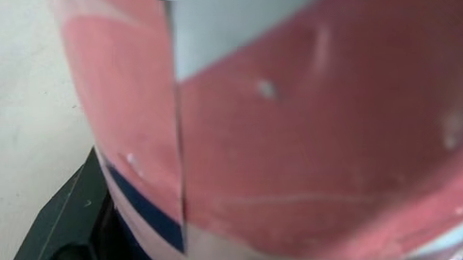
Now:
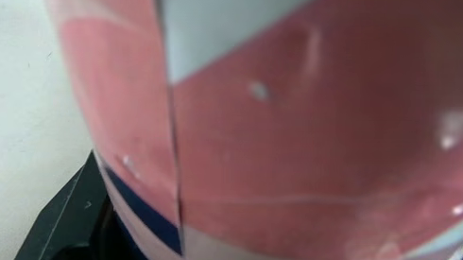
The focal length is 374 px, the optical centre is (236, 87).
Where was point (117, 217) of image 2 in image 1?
on the gripper
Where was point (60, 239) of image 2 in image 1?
on the gripper
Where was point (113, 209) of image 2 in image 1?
on the gripper
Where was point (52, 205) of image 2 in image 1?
on the gripper
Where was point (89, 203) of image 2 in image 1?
on the gripper
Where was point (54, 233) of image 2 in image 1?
on the gripper
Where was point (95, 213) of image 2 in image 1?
on the gripper
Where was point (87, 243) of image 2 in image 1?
on the gripper
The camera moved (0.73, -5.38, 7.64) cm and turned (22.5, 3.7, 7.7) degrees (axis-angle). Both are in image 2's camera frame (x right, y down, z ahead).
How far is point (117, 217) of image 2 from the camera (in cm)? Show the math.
Same point in image 1: it moves with the camera, so can't triangulate
Depth by eye ≈ 6.4 cm
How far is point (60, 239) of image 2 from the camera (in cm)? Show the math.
Same point in image 1: it moves with the camera, so can't triangulate
Depth by eye ≈ 6.0 cm
